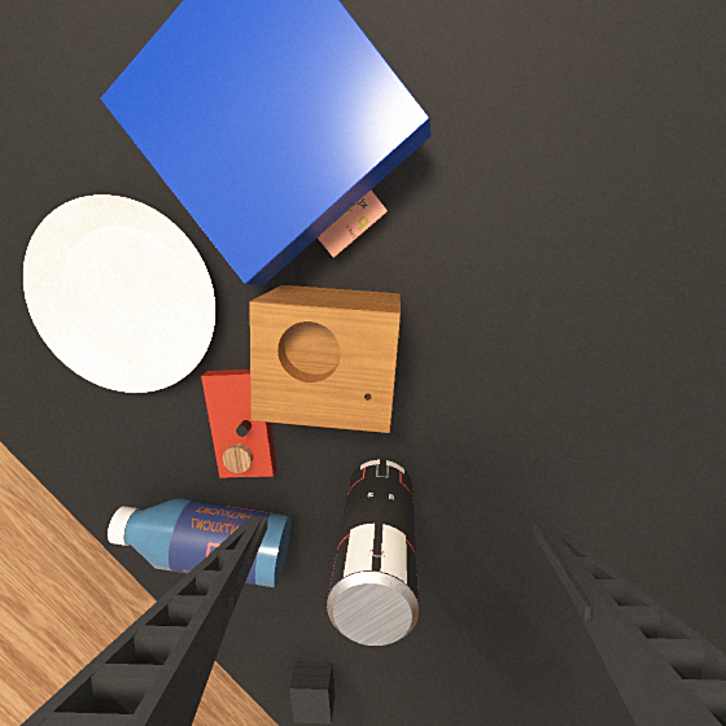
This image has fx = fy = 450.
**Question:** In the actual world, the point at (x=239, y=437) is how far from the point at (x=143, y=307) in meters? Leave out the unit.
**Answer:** 0.126

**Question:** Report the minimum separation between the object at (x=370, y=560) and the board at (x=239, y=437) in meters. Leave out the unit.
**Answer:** 0.063

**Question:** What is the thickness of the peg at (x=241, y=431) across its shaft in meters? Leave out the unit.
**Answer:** 0.009

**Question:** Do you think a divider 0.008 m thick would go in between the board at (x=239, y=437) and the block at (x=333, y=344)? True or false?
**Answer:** True

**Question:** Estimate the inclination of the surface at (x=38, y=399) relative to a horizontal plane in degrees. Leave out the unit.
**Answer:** 0

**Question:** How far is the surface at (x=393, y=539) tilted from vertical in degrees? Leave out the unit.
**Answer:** 0

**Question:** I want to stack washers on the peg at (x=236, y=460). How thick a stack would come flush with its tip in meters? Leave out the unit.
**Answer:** 0.007

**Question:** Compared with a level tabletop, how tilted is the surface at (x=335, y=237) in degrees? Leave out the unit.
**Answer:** 0

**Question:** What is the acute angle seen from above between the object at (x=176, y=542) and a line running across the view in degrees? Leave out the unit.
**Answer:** 7

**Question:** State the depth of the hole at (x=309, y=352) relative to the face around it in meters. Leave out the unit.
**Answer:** 0.016

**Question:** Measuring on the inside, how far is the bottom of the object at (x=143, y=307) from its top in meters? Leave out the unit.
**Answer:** 0.012

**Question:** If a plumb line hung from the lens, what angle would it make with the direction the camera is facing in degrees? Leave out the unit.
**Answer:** 18

